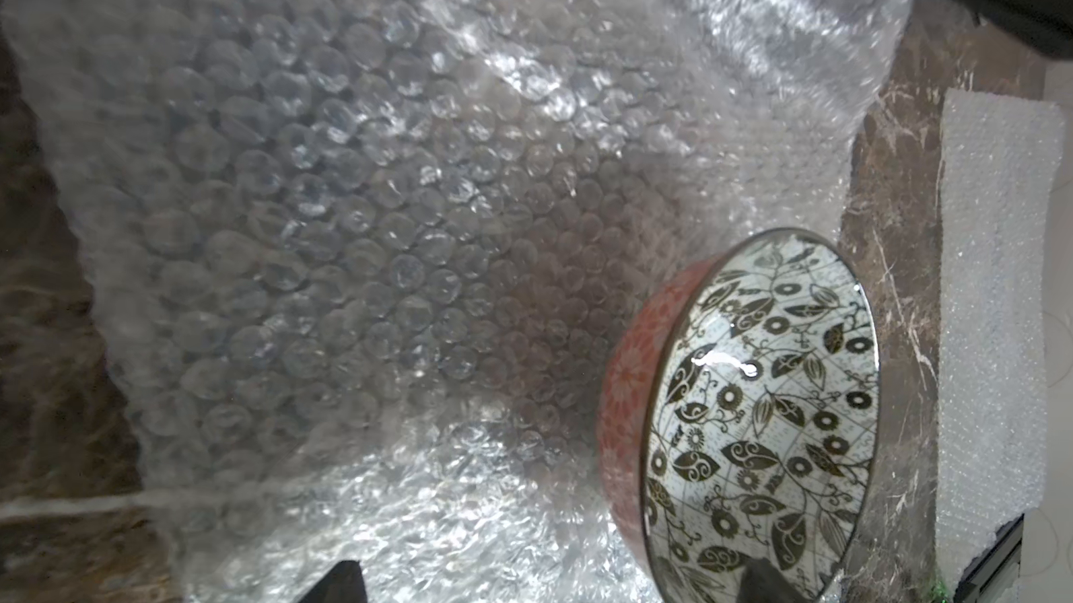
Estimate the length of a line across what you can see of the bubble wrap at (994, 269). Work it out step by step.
Actual size ~ 39.6 cm
Endpoints: (979, 553), (1004, 96)
Size in the image = sqrt((1004 - 979)**2 + (553 - 96)**2) = 458 px
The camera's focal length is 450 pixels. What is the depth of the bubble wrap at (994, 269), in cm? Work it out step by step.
Depth = focal length * actual size / size in the image = 450 * 39.6 / 458 = 38.9 cm
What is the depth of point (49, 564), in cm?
9.3
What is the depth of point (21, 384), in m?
0.089
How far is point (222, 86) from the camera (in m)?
0.103
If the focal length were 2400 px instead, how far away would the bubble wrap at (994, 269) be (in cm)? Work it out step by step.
Depth = focal length * actual size / size in the image = 2400 * 39.6 / 458 = 207.5 cm
